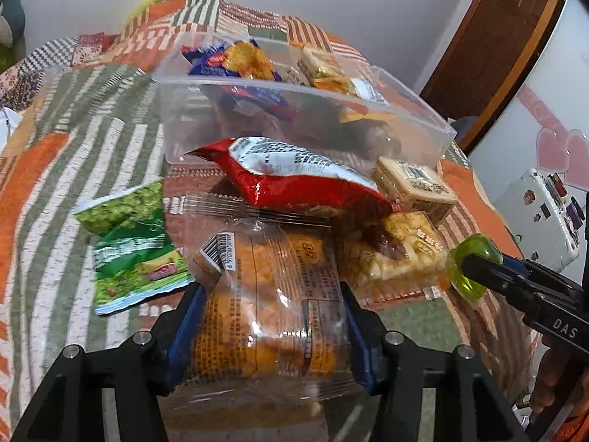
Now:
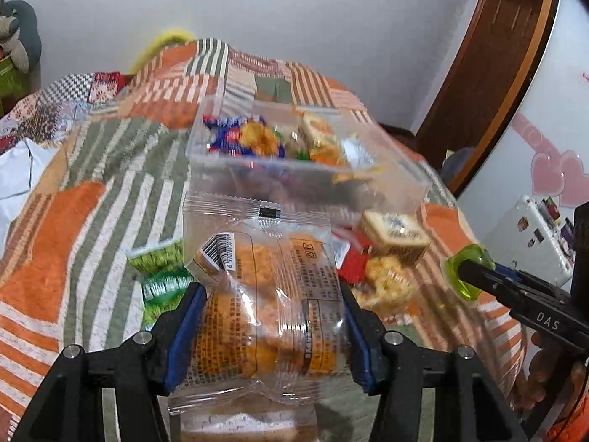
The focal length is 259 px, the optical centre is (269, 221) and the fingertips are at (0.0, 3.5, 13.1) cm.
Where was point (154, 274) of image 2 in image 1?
[107, 234]
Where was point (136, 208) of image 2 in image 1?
[100, 157]
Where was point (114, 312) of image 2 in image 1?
[61, 286]
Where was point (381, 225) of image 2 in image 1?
[401, 174]
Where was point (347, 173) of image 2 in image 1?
[358, 108]
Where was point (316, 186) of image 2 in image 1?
[319, 129]
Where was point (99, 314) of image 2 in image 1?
[43, 290]
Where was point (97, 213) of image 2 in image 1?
[54, 166]
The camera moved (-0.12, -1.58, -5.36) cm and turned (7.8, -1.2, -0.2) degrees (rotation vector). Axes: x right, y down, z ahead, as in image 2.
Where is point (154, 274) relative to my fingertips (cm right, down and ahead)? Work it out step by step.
Match in image 1: (107, 234)
Lens distortion: too large to triangulate
Depth ~ 17.4 cm
Right of the camera ~ -8.5 cm
Down from the camera ~ 3.9 cm
Offset = (right, down, depth) - fingertips = (-8.5, 3.9, 17.4) - (0.0, 3.5, 13.1) = (-8.5, 0.4, 4.3) cm
Would closing now pinch that exact spot? no
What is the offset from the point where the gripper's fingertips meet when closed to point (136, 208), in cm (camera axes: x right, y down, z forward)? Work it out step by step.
Match in image 1: (100, 157)
Lens distortion: too large to triangulate
Depth ~ 24.0 cm
Right of the camera ~ -13.7 cm
Down from the camera ~ -1.3 cm
Offset = (right, down, depth) - fingertips = (-13.7, -1.3, 24.0) - (0.0, 3.5, 13.1) = (-13.7, -4.8, 10.9) cm
Would closing now pinch that exact spot? no
